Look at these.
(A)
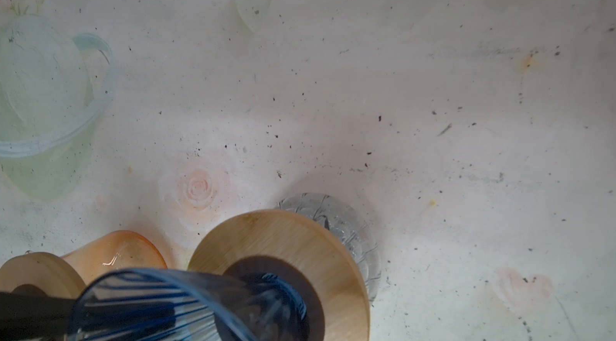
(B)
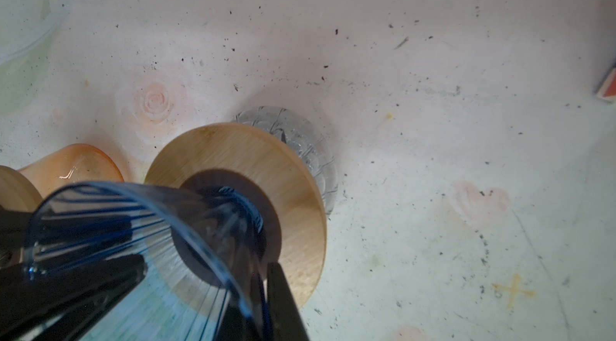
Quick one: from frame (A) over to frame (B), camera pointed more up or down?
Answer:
Down
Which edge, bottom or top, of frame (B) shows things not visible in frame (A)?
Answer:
Bottom
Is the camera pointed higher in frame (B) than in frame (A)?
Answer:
No
